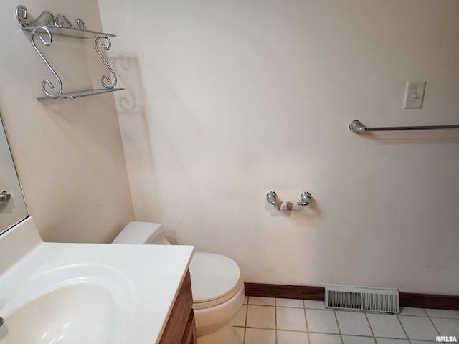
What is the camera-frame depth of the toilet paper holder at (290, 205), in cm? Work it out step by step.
Edge pixels: (266, 200), (312, 200)
Actual size across the line of sight ~ 25.0 cm
Size in the image = 312 - 266 = 46 px
Focal length ~ 290 px
Distance from the camera = focal length * actual size / size in the image = 290 * 25.0 / 46 = 157.6 cm
